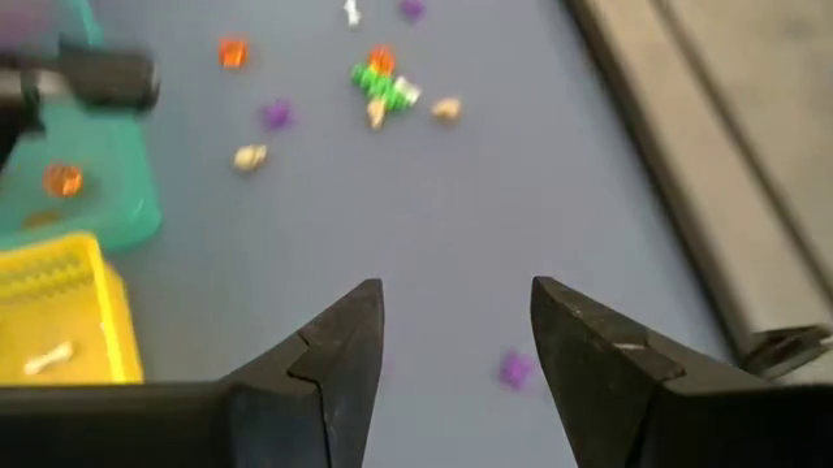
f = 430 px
If the purple trinket at (516, 371) tows the scattered decorations at (384, 79) behind it, which way is the pair heading in the image, left or right?
right

To set a block down between the scattered decorations at (384, 79) and the purple trinket at (516, 371) in the image, which side of the scattered decorations at (384, 79) should it go on, right or left?
right

If objects in the photo were listed from top to bottom, which of the purple trinket at (516, 371) or the scattered decorations at (384, 79) would come earlier?
the scattered decorations

